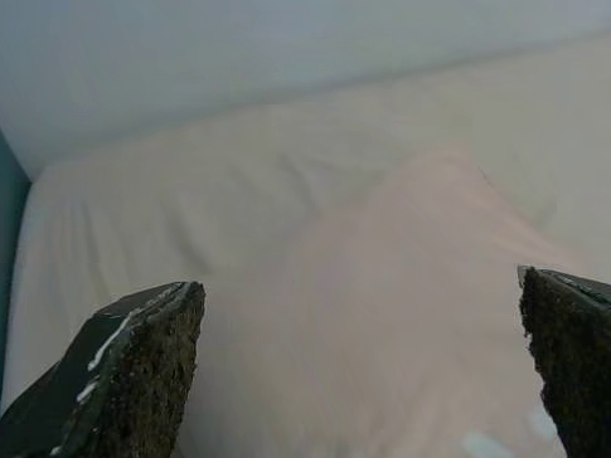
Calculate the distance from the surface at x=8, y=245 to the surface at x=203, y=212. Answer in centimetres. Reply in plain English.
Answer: From the surface at x=8, y=245 to the surface at x=203, y=212 it is 24.1 centimeters.
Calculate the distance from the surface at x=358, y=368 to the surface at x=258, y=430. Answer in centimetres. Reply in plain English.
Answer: From the surface at x=358, y=368 to the surface at x=258, y=430 it is 7.1 centimeters.
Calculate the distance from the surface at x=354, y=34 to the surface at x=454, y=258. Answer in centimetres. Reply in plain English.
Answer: From the surface at x=354, y=34 to the surface at x=454, y=258 it is 60.0 centimeters.
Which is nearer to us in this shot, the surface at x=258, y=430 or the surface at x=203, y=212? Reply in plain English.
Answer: Between the surface at x=258, y=430 and the surface at x=203, y=212, the one more in the foreground is the surface at x=258, y=430.
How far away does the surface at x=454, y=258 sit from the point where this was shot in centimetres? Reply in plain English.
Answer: The estimated depth of the surface at x=454, y=258 from the camera is 36.2 centimeters.
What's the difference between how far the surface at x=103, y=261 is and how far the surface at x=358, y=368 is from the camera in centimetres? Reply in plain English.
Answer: Depth-wise, the surface at x=103, y=261 exceeds the surface at x=358, y=368 by 32.5 centimeters.
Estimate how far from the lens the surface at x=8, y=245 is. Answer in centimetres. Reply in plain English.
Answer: In camera coordinates, the surface at x=8, y=245 has a depth of 64.2 centimeters.
